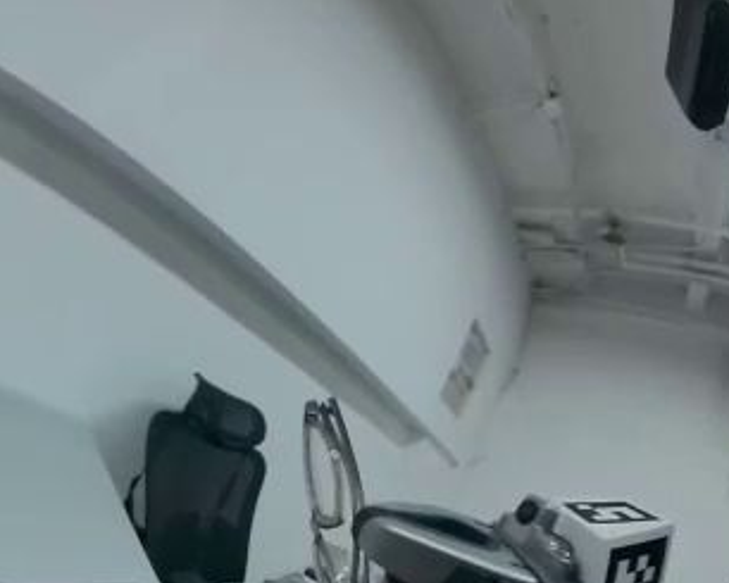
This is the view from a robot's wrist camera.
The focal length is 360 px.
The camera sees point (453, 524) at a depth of 0.22 metres.
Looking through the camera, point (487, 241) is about 2.42 metres away.
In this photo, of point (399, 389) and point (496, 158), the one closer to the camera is point (399, 389).
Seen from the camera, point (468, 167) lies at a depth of 2.18 metres.
